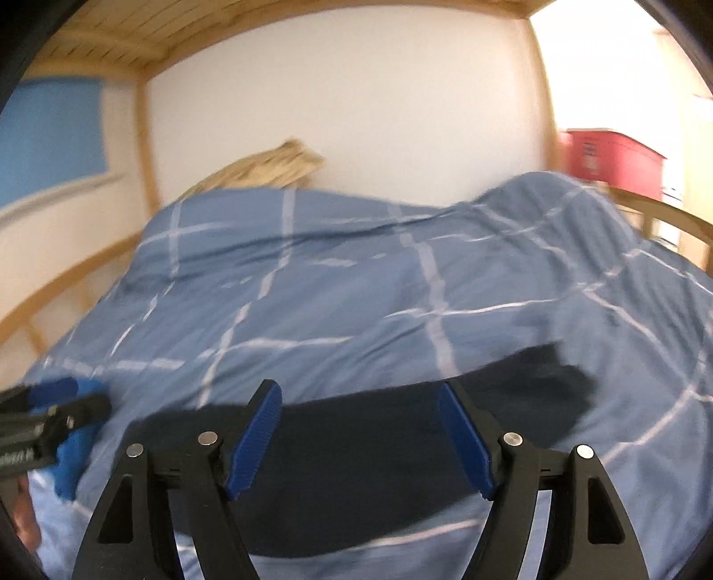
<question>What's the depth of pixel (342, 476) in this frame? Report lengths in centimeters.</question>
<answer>18.1 centimeters</answer>
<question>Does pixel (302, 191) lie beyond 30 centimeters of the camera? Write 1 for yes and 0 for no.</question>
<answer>1</answer>
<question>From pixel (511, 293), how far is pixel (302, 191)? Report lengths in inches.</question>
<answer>23.8 inches</answer>
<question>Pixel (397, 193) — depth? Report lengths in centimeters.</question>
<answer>98.5 centimeters</answer>
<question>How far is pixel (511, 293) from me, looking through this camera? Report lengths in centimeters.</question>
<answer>40.3 centimeters</answer>
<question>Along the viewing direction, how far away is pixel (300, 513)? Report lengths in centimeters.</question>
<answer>15.0 centimeters</answer>
